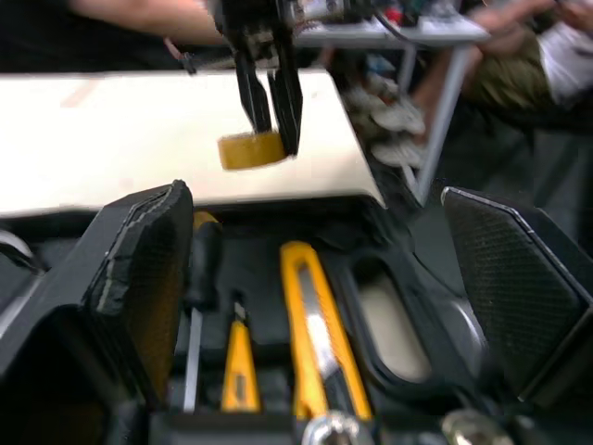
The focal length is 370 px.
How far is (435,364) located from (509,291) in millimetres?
129

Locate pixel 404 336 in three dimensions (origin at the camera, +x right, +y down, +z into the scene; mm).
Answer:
(62, 67, 211)

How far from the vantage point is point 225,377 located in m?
0.194

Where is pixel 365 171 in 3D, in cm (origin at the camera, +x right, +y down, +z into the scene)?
(7.3, -5.5, 38.9)

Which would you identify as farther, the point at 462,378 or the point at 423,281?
the point at 423,281

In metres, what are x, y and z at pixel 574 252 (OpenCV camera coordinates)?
(0.049, 0.005, 0.063)

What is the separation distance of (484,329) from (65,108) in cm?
60.3

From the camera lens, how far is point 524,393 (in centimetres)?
6.8

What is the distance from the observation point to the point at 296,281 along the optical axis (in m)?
0.235

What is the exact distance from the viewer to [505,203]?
0.077 metres

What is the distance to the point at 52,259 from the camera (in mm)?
251

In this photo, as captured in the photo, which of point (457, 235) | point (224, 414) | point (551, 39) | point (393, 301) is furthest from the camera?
point (551, 39)

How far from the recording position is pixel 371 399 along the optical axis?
17.9cm

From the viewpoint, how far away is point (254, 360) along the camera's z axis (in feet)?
0.660

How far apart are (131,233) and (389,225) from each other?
22.1 centimetres

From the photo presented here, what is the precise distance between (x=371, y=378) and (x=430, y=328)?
44 mm

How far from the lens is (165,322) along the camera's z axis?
7.2 cm

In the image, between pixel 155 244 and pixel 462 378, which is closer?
pixel 155 244

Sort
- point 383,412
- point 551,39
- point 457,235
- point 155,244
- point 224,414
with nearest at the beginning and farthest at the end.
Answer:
1. point 224,414
2. point 155,244
3. point 457,235
4. point 383,412
5. point 551,39

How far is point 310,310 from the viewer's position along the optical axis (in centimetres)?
21.8

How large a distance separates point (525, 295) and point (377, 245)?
19.3 cm

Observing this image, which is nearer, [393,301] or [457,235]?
[457,235]

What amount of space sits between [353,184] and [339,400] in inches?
9.14
